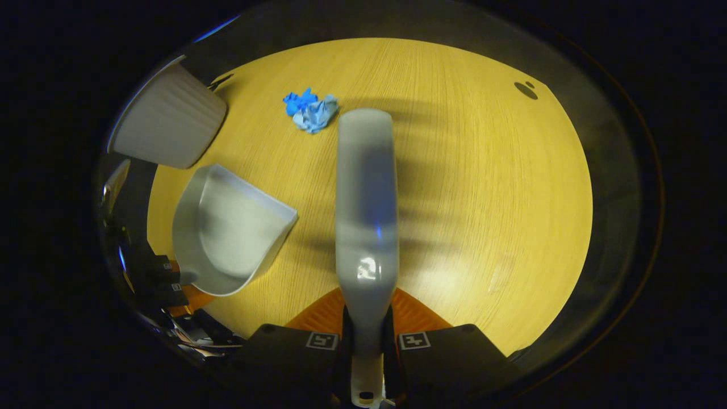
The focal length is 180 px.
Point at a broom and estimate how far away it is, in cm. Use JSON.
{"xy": [365, 210], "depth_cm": 9.0}
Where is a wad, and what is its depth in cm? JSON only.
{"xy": [312, 111], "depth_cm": 16.2}
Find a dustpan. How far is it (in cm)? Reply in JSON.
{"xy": [230, 233], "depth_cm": 19.2}
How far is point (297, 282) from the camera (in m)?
0.176
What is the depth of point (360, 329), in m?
0.089
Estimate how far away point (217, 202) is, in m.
0.197
